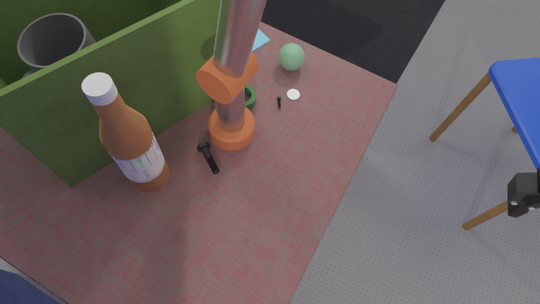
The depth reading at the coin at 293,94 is 664 mm.
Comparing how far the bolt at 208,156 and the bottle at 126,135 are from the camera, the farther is the bolt.
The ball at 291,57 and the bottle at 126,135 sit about 334 mm from each other.
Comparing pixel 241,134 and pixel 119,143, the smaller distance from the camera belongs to pixel 119,143.
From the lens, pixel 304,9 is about 1075 mm away.
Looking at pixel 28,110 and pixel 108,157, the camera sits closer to pixel 28,110.
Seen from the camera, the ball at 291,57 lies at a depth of 652 mm.
